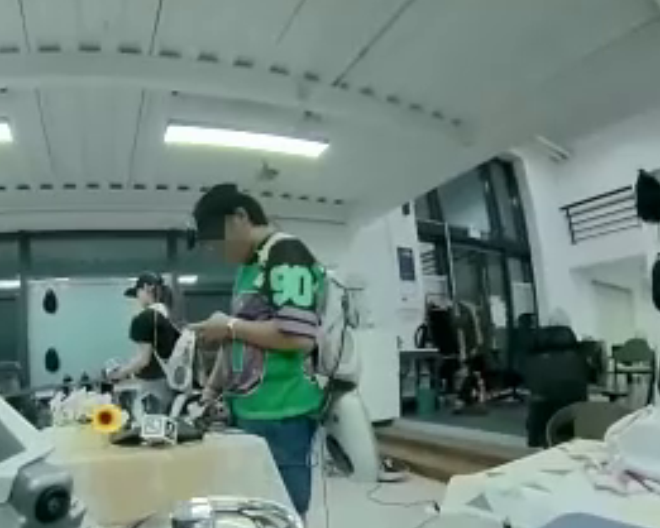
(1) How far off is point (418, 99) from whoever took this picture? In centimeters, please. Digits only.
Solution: 310.3
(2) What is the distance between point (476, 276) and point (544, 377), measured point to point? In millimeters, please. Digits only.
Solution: 3959
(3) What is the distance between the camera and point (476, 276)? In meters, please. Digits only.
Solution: 6.219
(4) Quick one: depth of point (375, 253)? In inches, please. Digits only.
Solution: 201.1
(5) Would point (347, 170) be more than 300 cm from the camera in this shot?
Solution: Yes
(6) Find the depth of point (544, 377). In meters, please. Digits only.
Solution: 2.389
